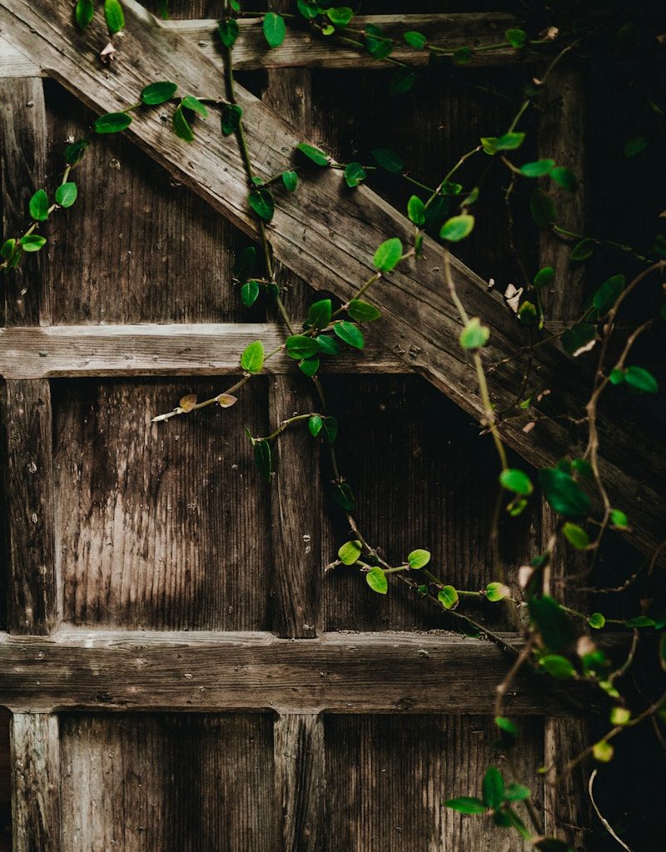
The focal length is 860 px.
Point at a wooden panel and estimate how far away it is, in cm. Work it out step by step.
Position in the image: (161, 508)
Edges: (116, 383), (201, 628)
Size in the image = √((201 - 116)² + (628 - 383)²) = 259 px
Real size ≈ 35.2 cm
Depth = focal length · real size / size in the image = 860 · 35.2 / 259 = 116.9 cm
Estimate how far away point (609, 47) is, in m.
1.066
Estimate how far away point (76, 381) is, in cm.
115.6
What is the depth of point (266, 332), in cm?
110.7
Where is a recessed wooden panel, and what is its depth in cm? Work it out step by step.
Position in the image: (418, 502)
Edges: (394, 377), (440, 626)
Size in the image = √((440 - 394)² + (626 - 377)²) = 253 px
Real size ≈ 33.8 cm
Depth = focal length · real size / size in the image = 860 · 33.8 / 253 = 114.9 cm
